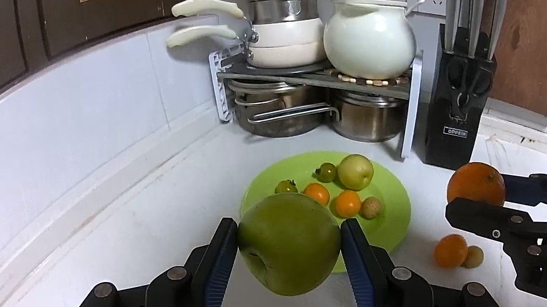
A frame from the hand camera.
The move from the lime-green plate @ 387,230 to the black knife block @ 462,84 in camera left/right, up/down and forward/back is 13 centimeters right, 19 centimeters up and 1 centimeter forward.
toward the large green apple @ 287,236, the camera-relative depth direction for the lime-green plate @ 387,230: closer
The way the dish rack @ 226,61 must go, vertically in the frame, to land at the lime-green plate @ 387,230 is down.
camera-frame move from the dish rack @ 226,61 to the large green apple @ 287,236: 13 centimeters right, 24 centimeters down and 42 centimeters back
